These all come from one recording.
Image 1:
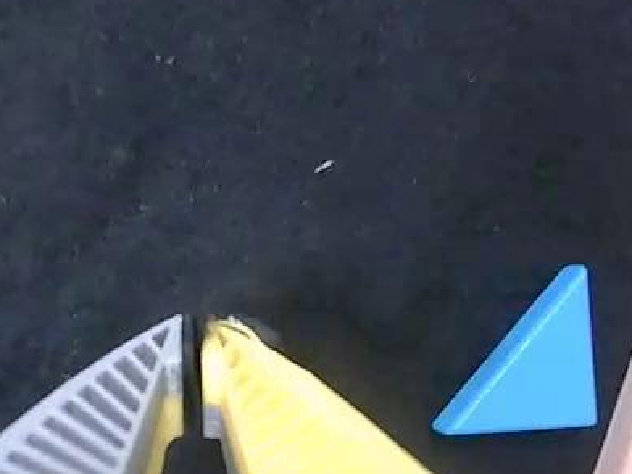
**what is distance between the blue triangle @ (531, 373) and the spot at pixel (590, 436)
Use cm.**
About 2.2 centimeters

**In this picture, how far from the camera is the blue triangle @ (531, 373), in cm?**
About 16.2 centimeters

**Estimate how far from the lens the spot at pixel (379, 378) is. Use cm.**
About 16.0 centimeters

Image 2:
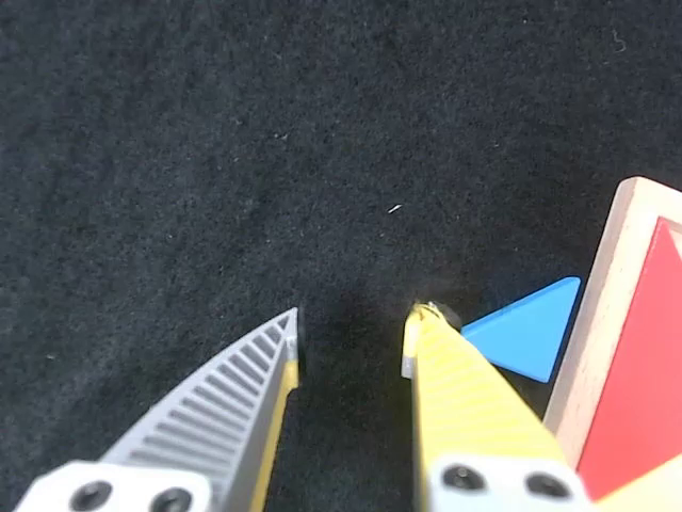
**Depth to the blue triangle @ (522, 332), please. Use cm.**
About 14.6 centimeters

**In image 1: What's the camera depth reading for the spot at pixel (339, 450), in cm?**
About 9.8 centimeters

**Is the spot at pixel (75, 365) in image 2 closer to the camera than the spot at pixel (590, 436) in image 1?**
Yes

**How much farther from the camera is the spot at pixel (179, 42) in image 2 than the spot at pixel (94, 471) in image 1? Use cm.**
5.5 centimeters

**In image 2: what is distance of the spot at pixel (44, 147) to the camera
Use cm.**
About 14.1 centimeters

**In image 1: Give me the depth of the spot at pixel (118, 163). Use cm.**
About 14.9 centimeters

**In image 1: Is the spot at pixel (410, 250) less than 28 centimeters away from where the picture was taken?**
Yes

